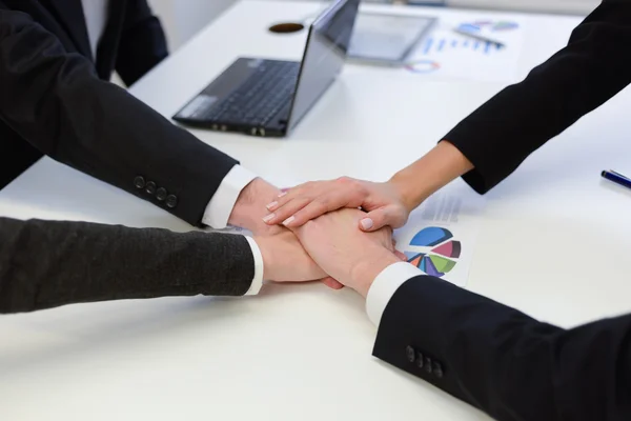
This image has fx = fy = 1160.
I'm trying to tell which is farther from the camera, the surface at 391,312 or the laptop keyboard at 258,96.
The laptop keyboard at 258,96
What distance is the paper document at 469,51 from the camera at?
2.11 metres
what is distance between the surface at 391,312 and the laptop keyboard at 258,96
0.66 metres
